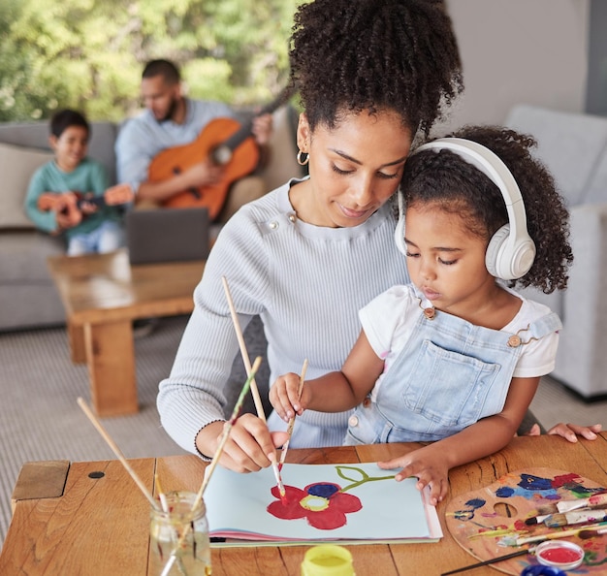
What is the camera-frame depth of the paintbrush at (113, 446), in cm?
83.2
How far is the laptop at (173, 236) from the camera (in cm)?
313.3
